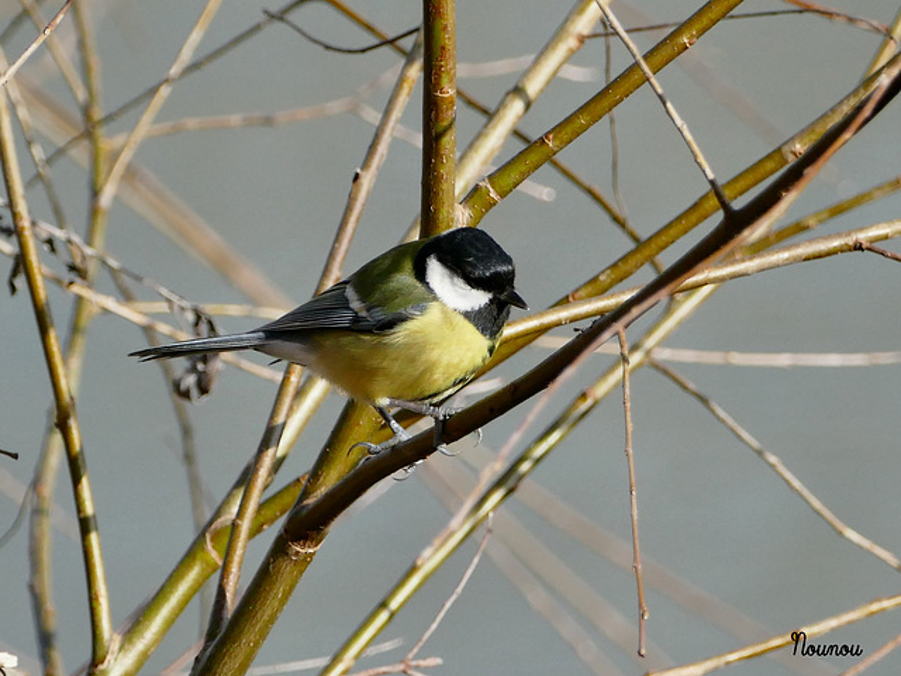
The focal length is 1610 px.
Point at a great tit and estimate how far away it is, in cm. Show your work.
Position in the image: (394, 327)
Opposite edges: (130, 355), (518, 296)
Apparent span = √((518 − 130)² + (355 − 296)²) = 392 px
True span ≈ 13.6 cm
Depth = focal length × true span ÷ apparent span = 1610 × 13.6 ÷ 392 = 55.9 cm
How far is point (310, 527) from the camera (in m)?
0.45
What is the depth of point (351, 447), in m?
0.49
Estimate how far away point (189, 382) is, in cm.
52.5
